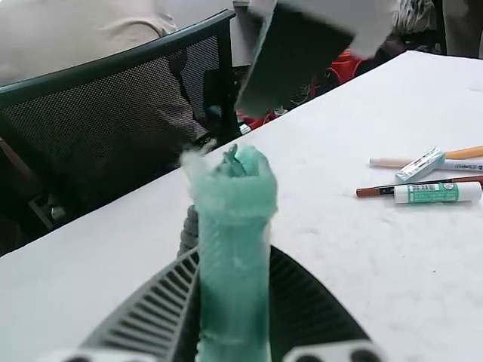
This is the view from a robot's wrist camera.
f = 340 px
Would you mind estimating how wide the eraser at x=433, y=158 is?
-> 2cm
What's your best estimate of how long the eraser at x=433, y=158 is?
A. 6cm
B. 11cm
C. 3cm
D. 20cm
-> A
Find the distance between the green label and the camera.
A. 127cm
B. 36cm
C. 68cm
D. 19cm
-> B
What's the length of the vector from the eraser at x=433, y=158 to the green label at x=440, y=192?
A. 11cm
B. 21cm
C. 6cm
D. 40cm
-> C
